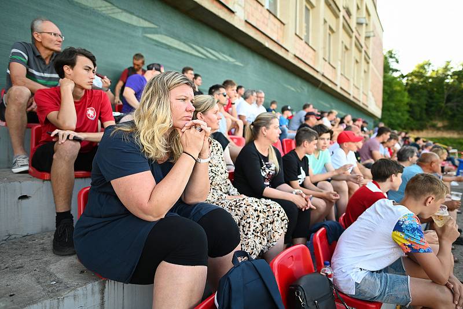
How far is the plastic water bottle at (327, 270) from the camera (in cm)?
211.5
